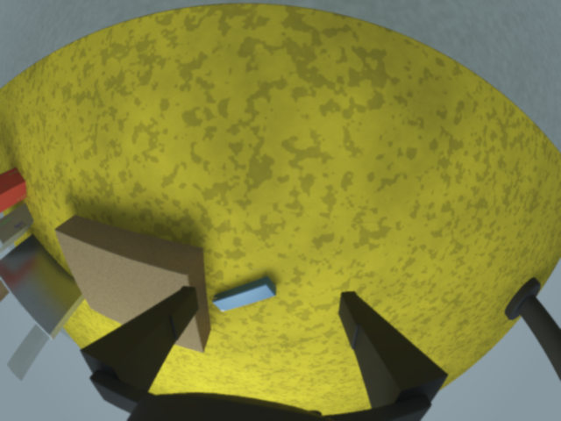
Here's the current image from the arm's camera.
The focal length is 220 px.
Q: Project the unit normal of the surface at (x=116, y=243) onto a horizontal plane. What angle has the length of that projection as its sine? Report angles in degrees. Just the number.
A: 90
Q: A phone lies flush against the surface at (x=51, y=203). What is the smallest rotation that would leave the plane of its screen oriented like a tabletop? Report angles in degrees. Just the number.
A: 0
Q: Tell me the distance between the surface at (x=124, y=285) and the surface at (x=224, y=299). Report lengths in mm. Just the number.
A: 93
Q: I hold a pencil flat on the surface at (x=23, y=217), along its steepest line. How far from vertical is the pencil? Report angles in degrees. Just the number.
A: 0
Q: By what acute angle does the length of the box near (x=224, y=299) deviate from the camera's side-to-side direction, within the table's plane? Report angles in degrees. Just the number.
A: 29
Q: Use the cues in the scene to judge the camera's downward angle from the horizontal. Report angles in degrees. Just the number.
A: 65
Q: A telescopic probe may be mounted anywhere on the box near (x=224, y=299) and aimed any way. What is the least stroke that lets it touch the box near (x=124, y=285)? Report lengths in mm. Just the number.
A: 8
